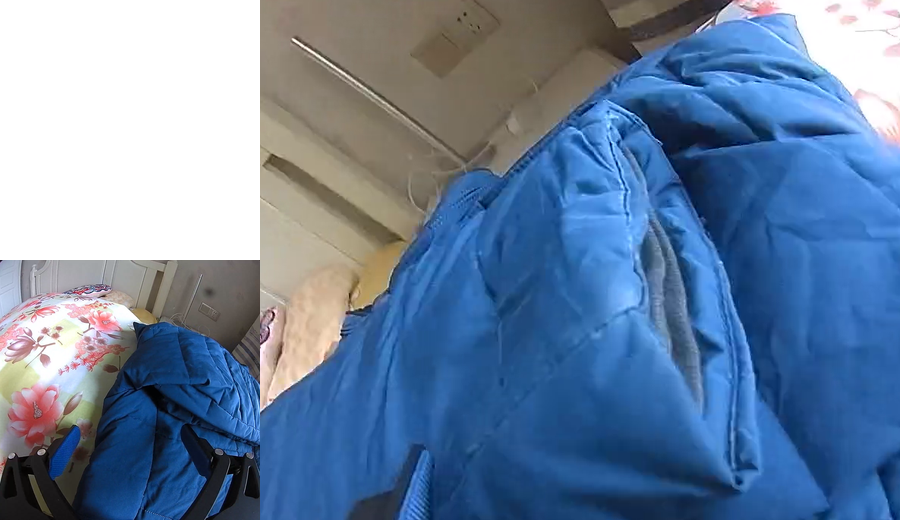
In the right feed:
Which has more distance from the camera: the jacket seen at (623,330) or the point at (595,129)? the point at (595,129)
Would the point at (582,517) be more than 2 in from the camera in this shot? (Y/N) Y
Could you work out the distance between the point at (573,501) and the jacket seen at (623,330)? about 3.2 cm
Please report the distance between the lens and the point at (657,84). about 16.4 cm
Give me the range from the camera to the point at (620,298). about 7.9 cm
